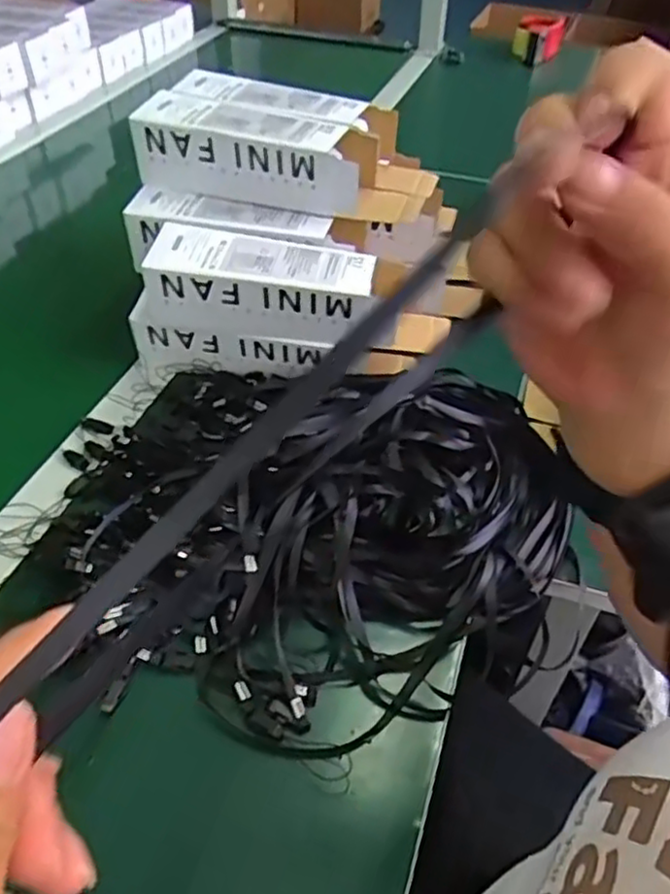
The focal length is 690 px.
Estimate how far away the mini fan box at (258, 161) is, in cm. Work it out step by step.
Endpoints: (131, 133), (358, 175)
Real size: about 19.9 cm
Apparent size = sqrt((358 - 131)^2 + (175 - 133)^2) = 231 px
Depth = focal length * real size / apparent size = 690 * 19.9 / 231 = 59.4 cm
